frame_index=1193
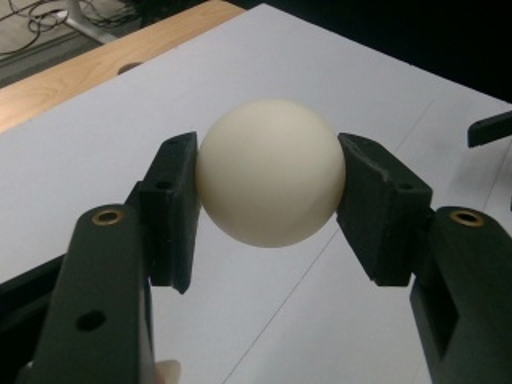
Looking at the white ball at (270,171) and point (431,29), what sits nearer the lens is the white ball at (270,171).
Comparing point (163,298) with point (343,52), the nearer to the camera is point (163,298).
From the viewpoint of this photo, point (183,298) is 0.237 meters away.
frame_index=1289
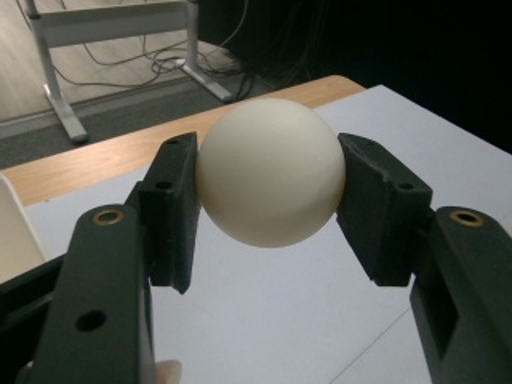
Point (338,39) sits 1.581 meters from the camera.
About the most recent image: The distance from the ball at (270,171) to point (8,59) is 2.530 meters.
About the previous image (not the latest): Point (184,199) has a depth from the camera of 0.084 meters.
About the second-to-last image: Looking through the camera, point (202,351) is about 0.216 meters away.
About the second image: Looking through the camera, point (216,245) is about 0.344 meters away.
